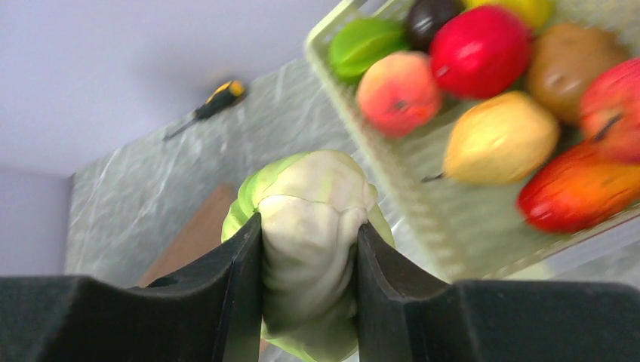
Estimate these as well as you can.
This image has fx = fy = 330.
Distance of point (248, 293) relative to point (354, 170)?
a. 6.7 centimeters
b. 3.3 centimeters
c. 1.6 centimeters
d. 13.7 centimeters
a.
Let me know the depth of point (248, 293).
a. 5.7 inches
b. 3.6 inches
b.
